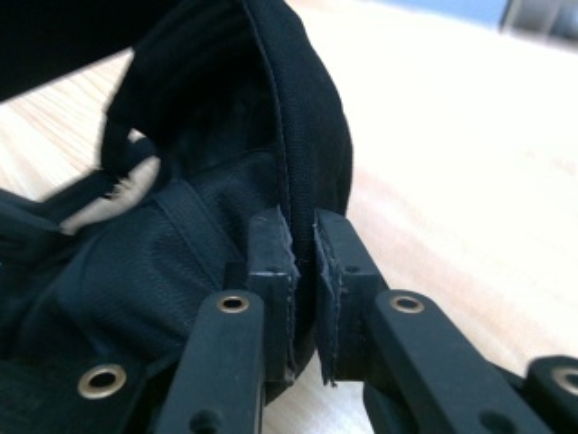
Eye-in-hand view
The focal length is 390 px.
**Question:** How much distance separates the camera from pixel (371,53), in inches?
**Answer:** Looks like 16.0 inches.

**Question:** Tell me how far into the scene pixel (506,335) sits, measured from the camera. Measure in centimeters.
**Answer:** It's 19.2 centimeters away.

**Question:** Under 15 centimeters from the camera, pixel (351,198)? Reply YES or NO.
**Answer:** NO

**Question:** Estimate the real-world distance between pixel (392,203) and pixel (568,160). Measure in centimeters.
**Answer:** approx 13.3 centimeters

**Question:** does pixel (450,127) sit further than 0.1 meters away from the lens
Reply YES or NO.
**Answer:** YES

